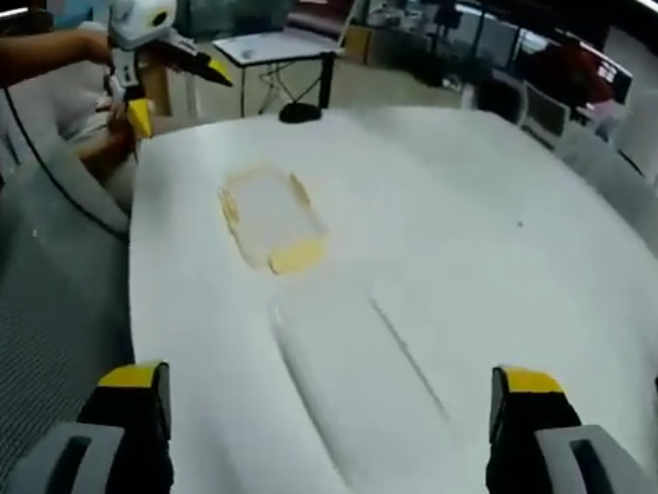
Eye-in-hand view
Question: distance camera point [454, 176]
In centimetres, please.
Answer: 51.2 cm.

Question: the camera and point [354, 478] more than 11 cm apart? (yes/no)
Answer: Yes.

Question: camera to point [313, 262] distance pls
In centimetres, please.
Answer: 33.3 cm.

Question: What's the spatial distance between point [320, 354] and point [313, 367]? In centimetres, please.
Answer: 1.4 cm.

